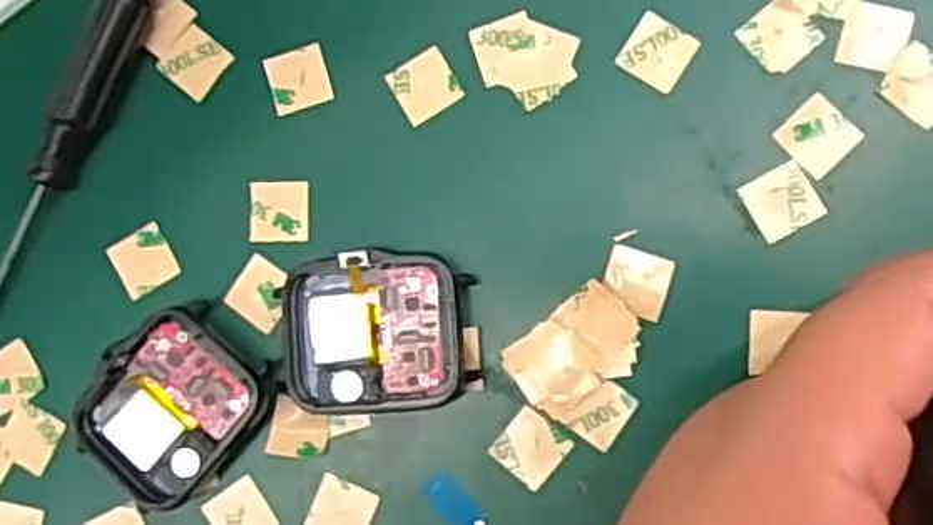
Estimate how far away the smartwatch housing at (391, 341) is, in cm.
24.0
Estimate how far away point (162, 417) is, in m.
0.24
